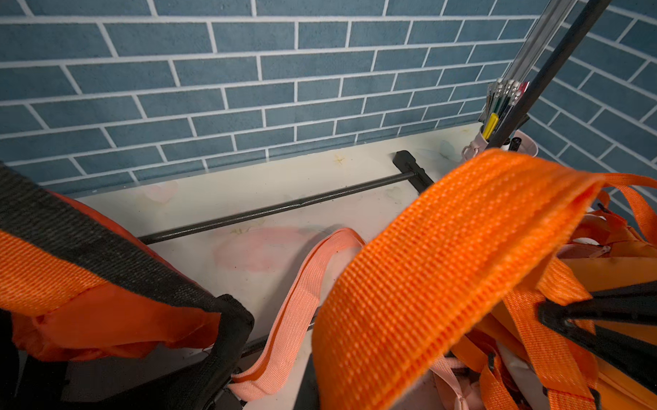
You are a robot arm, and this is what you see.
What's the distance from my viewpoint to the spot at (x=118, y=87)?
13 inches.

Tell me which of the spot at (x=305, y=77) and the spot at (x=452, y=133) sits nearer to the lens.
The spot at (x=305, y=77).

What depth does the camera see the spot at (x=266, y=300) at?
12 inches.

